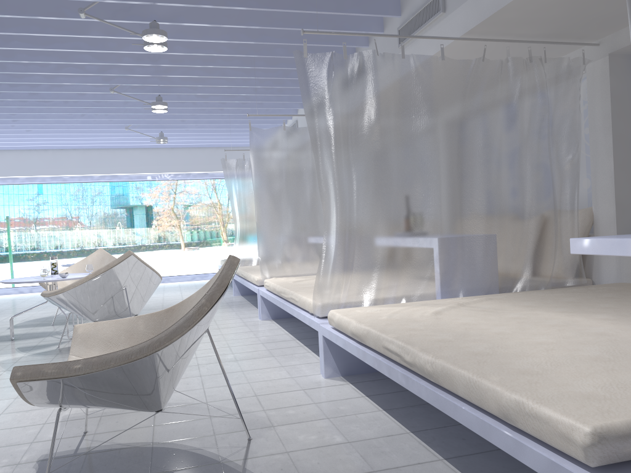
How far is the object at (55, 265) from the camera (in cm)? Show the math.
Edges: (53, 256), (54, 275)
Physical size ≈ 17.9 cm
Size in the image = √((54 − 53)² + (275 − 256)²) = 19 px
Focal length ≈ 550 px
Distance from the camera = focal length × physical size ÷ size in the image = 550 × 17.9 ÷ 19 = 518.2 cm
